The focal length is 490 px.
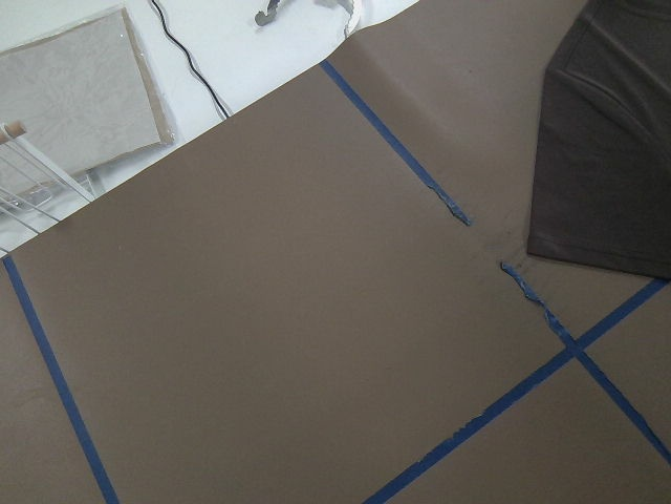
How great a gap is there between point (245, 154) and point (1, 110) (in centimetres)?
43.6

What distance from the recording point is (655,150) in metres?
0.486

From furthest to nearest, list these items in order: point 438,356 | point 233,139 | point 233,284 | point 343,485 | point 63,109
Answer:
point 63,109, point 233,139, point 233,284, point 438,356, point 343,485

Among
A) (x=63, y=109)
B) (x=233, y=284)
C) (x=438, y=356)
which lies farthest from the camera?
(x=63, y=109)

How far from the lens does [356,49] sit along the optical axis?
561mm

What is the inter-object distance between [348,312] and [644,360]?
0.260 m

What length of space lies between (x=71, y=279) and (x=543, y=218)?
47.5cm

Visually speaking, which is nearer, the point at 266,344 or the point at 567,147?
the point at 266,344

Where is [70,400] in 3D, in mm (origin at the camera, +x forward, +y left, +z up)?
(455, 248, -136)

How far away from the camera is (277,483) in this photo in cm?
41.4

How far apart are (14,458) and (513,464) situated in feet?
1.445

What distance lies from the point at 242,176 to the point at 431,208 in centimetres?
20.1

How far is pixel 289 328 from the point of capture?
1.506ft

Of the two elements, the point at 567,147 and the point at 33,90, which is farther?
the point at 33,90

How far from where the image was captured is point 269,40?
2.351 ft

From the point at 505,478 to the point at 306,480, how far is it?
0.164 m

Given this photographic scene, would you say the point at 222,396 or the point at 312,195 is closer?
the point at 222,396

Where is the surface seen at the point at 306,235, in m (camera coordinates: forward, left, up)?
(0.489, 0.029, 0.019)

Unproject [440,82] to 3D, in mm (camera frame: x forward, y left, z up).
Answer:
(538, -116, 190)

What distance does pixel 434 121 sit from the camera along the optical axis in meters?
0.521

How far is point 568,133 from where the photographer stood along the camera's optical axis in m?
0.502

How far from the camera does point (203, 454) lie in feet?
1.401

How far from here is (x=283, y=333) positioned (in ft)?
1.501
